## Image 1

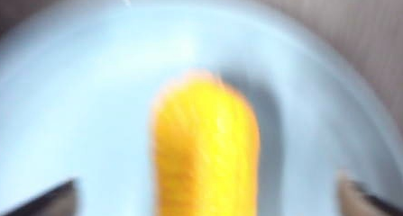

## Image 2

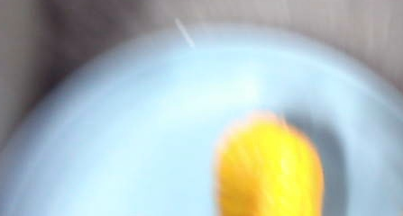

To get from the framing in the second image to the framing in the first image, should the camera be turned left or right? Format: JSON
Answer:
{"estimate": "right"}
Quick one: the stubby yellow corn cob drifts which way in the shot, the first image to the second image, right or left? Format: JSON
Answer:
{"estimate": "right"}
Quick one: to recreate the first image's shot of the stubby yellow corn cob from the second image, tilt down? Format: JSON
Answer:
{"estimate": "yes"}
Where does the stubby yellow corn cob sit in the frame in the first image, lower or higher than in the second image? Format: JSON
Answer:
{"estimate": "higher"}
